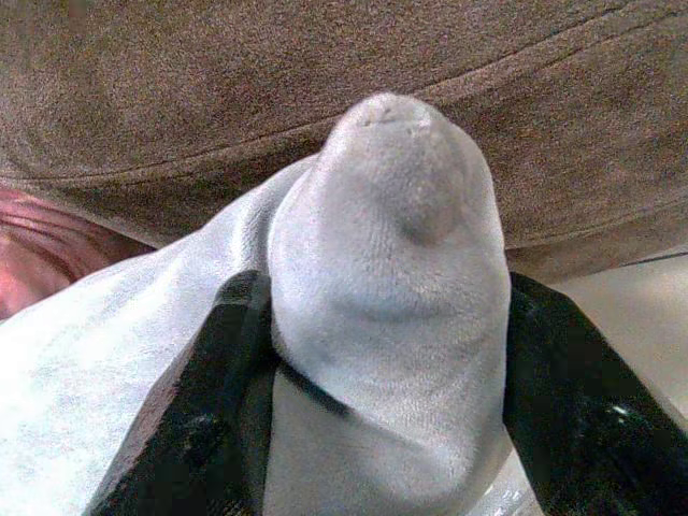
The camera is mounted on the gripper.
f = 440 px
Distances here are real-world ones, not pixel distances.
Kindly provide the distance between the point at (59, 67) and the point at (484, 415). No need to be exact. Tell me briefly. It comes to 18 cm.
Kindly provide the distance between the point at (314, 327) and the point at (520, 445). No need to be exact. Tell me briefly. It comes to 4 cm.
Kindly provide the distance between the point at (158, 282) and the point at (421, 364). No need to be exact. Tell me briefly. It comes to 8 cm.
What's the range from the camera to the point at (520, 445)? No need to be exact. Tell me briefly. The depth is 8 cm.
